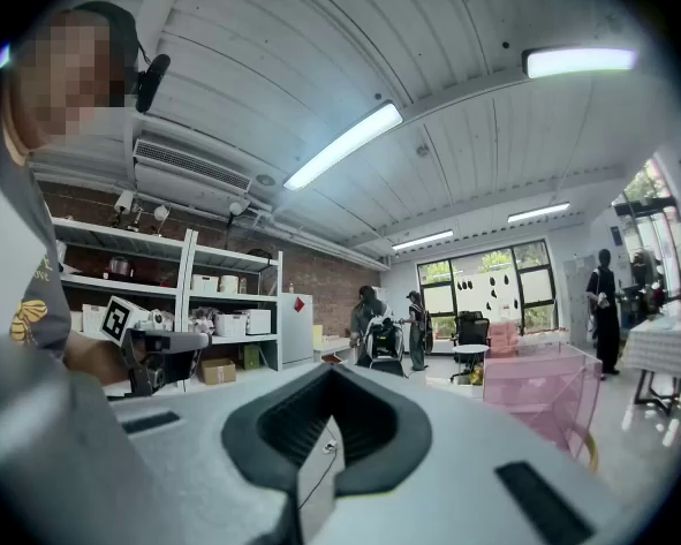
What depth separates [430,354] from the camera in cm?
411.1

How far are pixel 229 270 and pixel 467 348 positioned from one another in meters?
3.41

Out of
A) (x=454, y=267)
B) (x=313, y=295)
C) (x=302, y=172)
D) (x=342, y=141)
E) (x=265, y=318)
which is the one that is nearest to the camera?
(x=342, y=141)

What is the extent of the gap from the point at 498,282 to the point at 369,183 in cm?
404.2

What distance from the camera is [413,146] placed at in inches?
62.13

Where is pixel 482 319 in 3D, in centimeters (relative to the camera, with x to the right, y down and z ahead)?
(242.6, 77.8, 245.5)

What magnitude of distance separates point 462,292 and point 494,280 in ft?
2.90

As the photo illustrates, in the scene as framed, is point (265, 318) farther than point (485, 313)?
No

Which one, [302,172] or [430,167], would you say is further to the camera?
[430,167]

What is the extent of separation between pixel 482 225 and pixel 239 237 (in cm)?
466.0

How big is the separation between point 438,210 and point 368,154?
1.72 m

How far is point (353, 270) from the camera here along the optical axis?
4355 millimetres

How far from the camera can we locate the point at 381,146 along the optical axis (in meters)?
1.60

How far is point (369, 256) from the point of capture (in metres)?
5.04

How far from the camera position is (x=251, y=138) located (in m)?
1.37

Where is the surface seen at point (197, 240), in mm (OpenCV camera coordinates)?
(-1816, -433, 1840)

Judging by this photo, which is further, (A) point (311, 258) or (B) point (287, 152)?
(A) point (311, 258)

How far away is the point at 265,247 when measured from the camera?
264.3cm

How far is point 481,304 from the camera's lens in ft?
12.19

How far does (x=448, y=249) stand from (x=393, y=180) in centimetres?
300.8

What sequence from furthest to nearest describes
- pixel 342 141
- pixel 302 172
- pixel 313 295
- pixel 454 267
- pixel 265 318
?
pixel 454 267 → pixel 313 295 → pixel 265 318 → pixel 302 172 → pixel 342 141

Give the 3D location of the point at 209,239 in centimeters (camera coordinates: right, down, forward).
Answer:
(-172.3, -45.9, 196.1)

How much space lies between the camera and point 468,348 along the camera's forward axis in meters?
2.00
